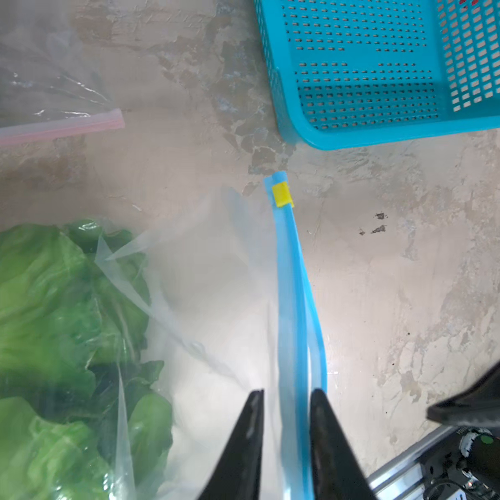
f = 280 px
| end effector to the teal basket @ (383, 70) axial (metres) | 0.385 |
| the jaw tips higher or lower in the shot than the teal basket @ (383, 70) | lower |
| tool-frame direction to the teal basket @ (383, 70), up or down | up |
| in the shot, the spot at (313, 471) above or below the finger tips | below |
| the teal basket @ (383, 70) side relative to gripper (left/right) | right |
